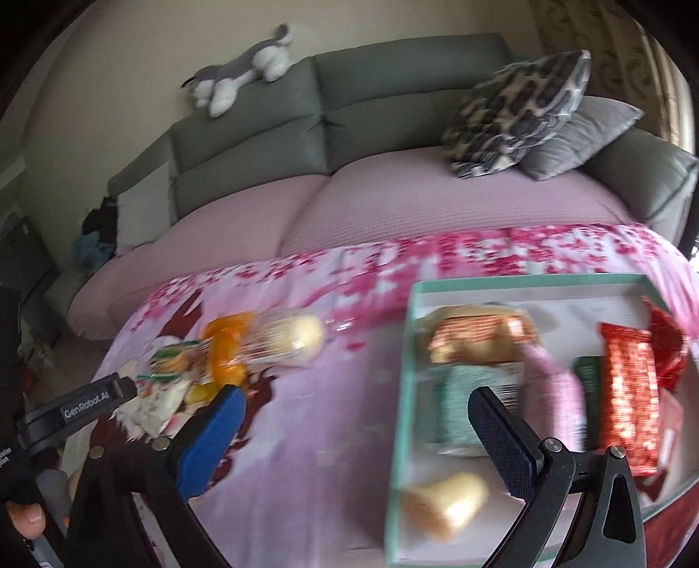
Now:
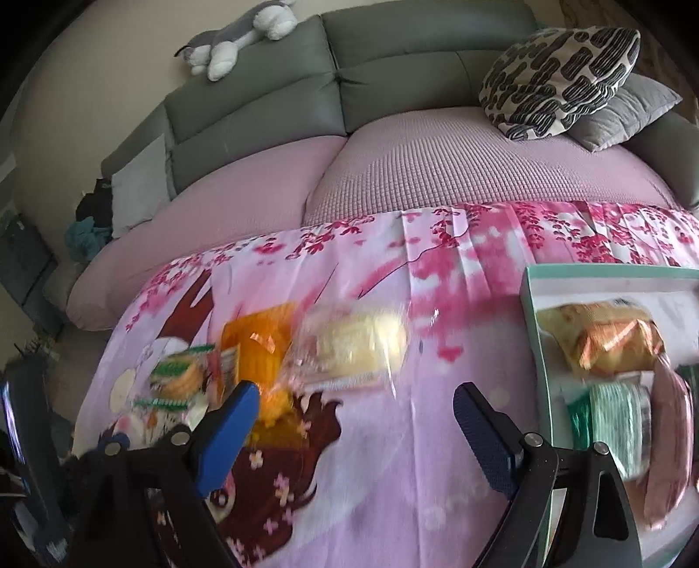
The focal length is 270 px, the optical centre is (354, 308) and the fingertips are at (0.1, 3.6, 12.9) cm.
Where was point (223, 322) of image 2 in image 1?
[207, 323]
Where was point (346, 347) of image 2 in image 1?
[274, 335]
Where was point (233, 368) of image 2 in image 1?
[209, 349]
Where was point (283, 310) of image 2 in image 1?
[248, 316]
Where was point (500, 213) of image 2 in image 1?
[426, 244]
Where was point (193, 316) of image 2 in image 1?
[186, 321]
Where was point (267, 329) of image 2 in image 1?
[236, 326]
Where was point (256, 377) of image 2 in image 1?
[224, 356]
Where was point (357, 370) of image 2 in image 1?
[280, 350]
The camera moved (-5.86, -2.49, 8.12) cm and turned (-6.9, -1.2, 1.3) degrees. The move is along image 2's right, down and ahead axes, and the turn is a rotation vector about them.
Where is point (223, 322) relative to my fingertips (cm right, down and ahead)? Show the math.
Same point in image 1: (207, 323)
Lens distortion: too large to triangulate
Depth by eye ~ 24.5 cm
Right of the camera ~ -13.1 cm
Down from the camera ~ 1.4 cm
From the fingertips = (right, down, depth) - fingertips = (-13.1, 1.4, 24.5) - (0.1, 3.6, 12.9) = (-13.2, -2.2, 11.6) cm
Between the fingers? no
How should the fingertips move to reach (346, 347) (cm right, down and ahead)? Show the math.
Same point in image 1: (274, 335)
Lens distortion: small
Without the rotation = (274, 335) rotated by (6.9, 1.2, -1.3) degrees = (281, 304)
Shift in x = 281 - 346 = -65 px
Pixels from centre = 281 - 354 = -73 px
Depth = (focal length * move right - pixels from centre * move ahead) / shift = (270 * (-5.86) - (-73) * 8.12) / (-65) = (-1582.2 - (-592.76)) / (-65) = -989.44 / (-65) = 15.2 cm
Right of the camera = (x - centre x) * depth / focal length = (346 - 354) * 15.2 / 270 = -0.5 cm
Down from the camera = (y - centre y) * depth / focal length = (347 - 308) * 15.2 / 270 = 2.2 cm
From the fingertips = (right, down, depth) - fingertips = (-0.5, 2.2, 15.2) - (0.1, 3.6, 12.9) = (-0.6, -1.4, 2.3) cm
Between the fingers? no
